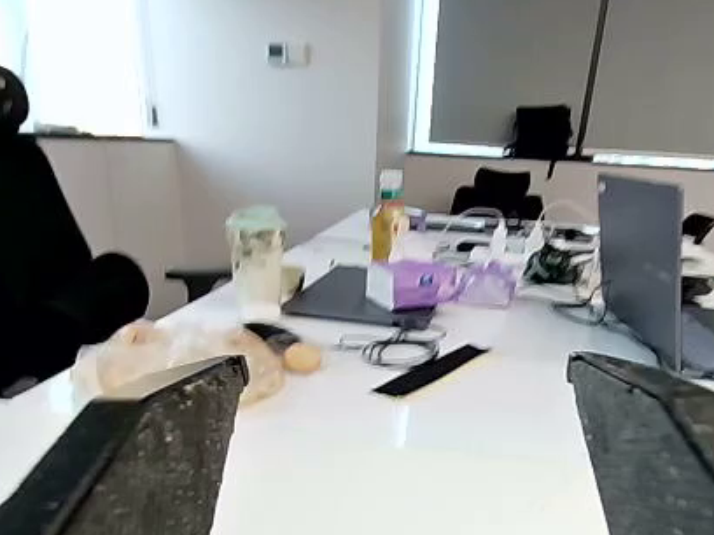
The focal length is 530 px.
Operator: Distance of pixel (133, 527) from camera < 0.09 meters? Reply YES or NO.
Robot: YES
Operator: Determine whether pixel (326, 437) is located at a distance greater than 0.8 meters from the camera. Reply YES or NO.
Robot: NO
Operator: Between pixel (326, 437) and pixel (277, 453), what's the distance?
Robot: about 0.049 meters
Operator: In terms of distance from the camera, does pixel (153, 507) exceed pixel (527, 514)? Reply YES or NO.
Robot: NO
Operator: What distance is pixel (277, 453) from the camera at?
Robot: about 0.452 meters
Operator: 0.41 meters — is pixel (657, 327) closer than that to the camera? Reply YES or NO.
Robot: NO
